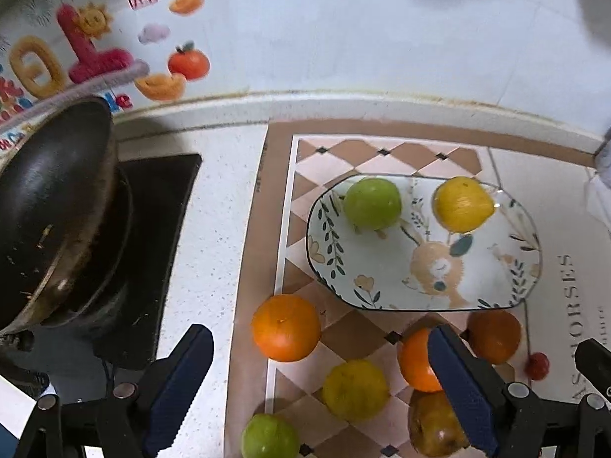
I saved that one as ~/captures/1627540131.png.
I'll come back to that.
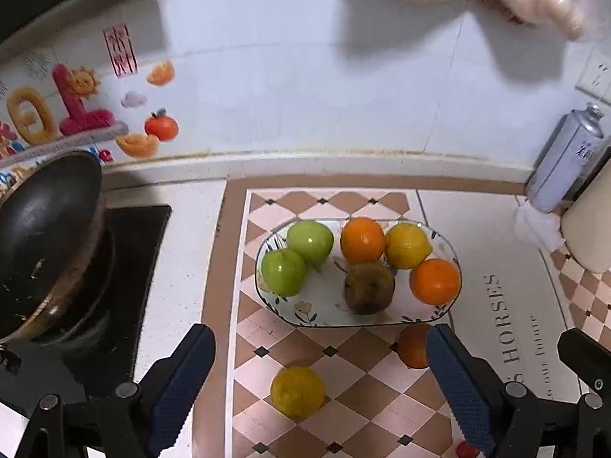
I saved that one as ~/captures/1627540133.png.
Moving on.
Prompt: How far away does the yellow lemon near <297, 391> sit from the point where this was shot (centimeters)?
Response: About 28.0 cm

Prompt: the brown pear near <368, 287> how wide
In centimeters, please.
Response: About 5.8 cm

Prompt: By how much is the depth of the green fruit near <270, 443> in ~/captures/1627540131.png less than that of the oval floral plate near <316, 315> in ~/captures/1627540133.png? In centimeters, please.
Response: 15.2 cm

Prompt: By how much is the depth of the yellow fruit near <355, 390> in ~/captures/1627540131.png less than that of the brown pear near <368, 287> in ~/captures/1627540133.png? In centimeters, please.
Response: 10.1 cm

